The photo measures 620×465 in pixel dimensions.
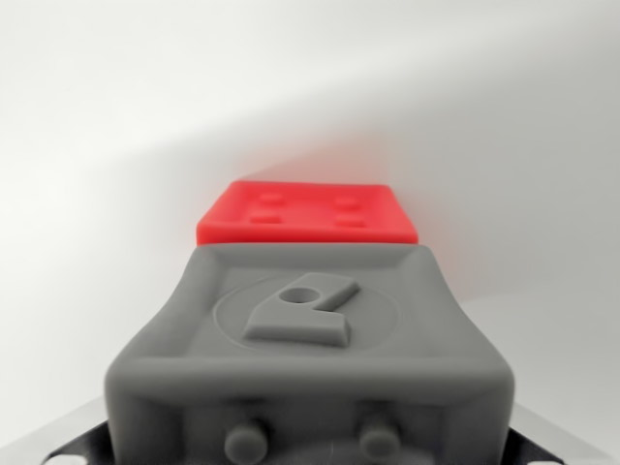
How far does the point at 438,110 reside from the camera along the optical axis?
158 mm

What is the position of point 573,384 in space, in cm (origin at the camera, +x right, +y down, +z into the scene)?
(9.7, 5.7, 18.7)

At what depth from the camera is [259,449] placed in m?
0.070

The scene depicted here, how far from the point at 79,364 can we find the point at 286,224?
0.116 m

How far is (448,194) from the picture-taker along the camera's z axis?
166 millimetres

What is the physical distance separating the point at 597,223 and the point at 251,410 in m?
0.147

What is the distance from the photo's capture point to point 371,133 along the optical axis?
160mm

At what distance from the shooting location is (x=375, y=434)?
7.0 centimetres

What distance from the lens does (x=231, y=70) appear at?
15.4 centimetres

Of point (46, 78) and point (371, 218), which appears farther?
point (46, 78)

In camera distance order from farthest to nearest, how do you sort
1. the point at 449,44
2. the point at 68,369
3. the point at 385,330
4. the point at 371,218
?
the point at 68,369, the point at 449,44, the point at 371,218, the point at 385,330

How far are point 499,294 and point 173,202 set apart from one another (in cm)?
11.9

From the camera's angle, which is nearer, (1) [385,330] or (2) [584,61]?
(1) [385,330]

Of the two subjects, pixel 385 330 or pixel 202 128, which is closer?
pixel 385 330

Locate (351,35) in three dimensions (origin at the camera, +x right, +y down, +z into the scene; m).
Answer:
(0.010, -0.061, 0.151)

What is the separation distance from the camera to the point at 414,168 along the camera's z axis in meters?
0.163

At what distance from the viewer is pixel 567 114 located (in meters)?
0.158

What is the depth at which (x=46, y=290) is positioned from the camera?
0.176 metres

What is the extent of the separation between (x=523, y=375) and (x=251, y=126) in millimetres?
135

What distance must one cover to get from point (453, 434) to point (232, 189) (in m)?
0.104

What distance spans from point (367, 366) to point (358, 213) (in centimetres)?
6.9

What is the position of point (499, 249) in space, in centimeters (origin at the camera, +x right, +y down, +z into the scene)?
(6.3, 0.5, 17.1)

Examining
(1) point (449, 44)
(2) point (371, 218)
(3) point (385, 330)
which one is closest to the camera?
(3) point (385, 330)
